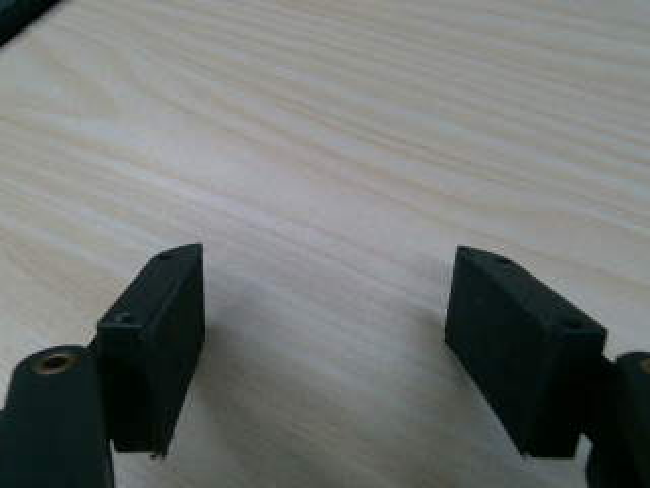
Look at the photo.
the spot at pixel column 571, row 336 z distance from camera	62mm
the spot at pixel column 63, row 98 camera depth	142mm
nearer the camera, the spot at pixel column 401, row 364 or the spot at pixel column 358, row 216	the spot at pixel column 401, row 364
d(the spot at pixel column 547, row 255, the spot at pixel column 128, row 218)	116mm
more distant of the spot at pixel column 547, row 255 / the spot at pixel column 291, row 25	the spot at pixel column 291, row 25
